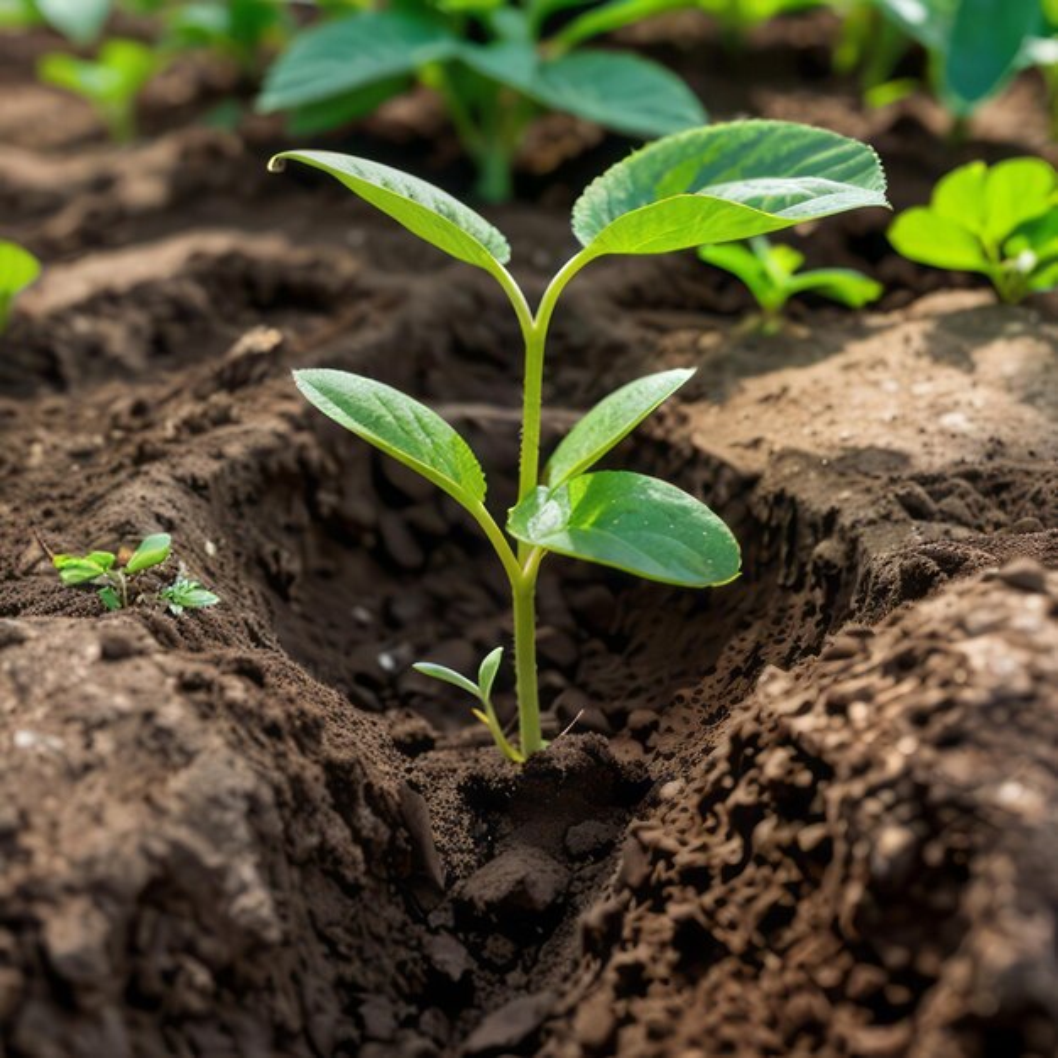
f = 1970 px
does the blurred green plant @ column 786, row 278 exceed 300 millimeters in distance from the camera
[A] Yes [B] No
Answer:
A
Would you say the spot at pixel column 999, row 418 or the spot at pixel column 441, row 884 is farther from the camera?
[A] the spot at pixel column 999, row 418 [B] the spot at pixel column 441, row 884
Answer:
A
Please verify whether the lens is less than 800 millimeters from the small sprout in soil @ column 570, row 482.
[A] Yes [B] No
Answer:
A
Compute the depth of the spot at pixel column 403, row 889 in camera coordinates.
[A] 478 millimeters [B] 1012 millimeters
Answer:
A
How far is it from the blurred green plant @ column 786, row 278 over to the small sprout in soil @ column 570, row 482?
[A] 741 millimeters [B] 475 millimeters [C] 305 millimeters [D] 196 millimeters
Answer:
D
The spot at pixel column 1030, row 594 is how far from the camera?
[A] 432 millimeters [B] 126 millimeters [C] 233 millimeters [D] 800 millimeters
Answer:
A
